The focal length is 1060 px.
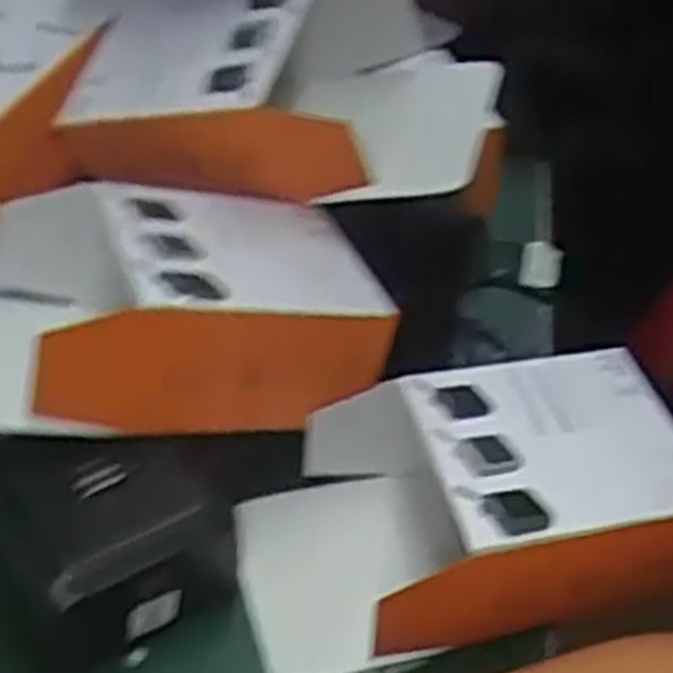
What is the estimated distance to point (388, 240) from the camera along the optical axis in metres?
0.578

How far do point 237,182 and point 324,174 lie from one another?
1.81 inches

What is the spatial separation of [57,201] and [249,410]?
118 millimetres

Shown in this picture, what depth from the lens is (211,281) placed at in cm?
43.1

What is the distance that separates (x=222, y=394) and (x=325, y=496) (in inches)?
3.29

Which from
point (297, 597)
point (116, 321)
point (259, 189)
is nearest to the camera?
point (116, 321)

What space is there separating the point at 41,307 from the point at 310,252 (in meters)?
0.127

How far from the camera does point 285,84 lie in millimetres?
554

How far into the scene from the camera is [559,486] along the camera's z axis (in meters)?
0.420

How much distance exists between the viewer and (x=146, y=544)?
403mm

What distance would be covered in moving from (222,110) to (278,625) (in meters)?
0.226

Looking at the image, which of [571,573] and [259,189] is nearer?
[571,573]

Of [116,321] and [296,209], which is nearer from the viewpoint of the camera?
[116,321]

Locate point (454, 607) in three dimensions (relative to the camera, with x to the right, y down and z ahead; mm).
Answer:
(46, 106, 410)

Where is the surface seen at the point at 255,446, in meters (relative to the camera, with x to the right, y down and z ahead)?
(-0.035, 0.048, 0.460)

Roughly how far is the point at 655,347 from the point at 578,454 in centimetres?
98.9

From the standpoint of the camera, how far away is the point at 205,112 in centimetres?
48.7

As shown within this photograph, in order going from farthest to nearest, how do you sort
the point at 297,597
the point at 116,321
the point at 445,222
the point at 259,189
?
the point at 445,222, the point at 259,189, the point at 297,597, the point at 116,321

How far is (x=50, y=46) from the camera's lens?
0.574 m

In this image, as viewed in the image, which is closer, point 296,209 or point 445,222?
point 296,209

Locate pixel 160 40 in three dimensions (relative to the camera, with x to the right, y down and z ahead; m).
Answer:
(-0.089, -0.149, 0.557)

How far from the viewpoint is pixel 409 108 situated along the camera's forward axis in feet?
2.022

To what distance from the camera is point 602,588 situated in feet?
1.414
